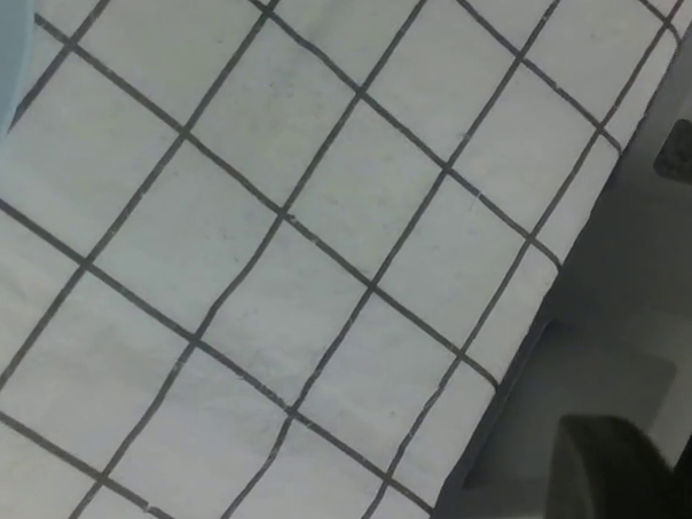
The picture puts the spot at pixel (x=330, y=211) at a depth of 13.0 in.
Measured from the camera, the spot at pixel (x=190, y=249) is 12.2 in away.
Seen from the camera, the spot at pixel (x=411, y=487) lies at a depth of 13.7 in.
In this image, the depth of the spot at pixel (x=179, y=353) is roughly 12.2 in.
